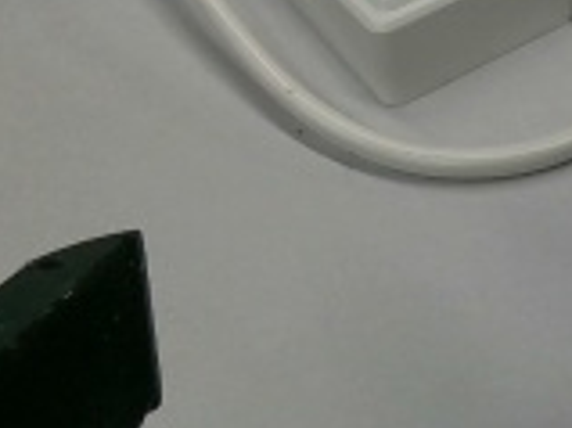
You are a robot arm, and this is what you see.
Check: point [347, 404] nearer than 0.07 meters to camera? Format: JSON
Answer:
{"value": false}
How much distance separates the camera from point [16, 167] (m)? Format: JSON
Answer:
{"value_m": 0.215}
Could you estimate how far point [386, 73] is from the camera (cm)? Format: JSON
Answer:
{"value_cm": 18.9}
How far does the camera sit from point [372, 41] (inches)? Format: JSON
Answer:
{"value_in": 7.2}
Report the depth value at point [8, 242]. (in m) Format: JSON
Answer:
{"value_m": 0.198}
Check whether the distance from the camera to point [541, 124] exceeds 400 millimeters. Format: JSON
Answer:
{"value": false}
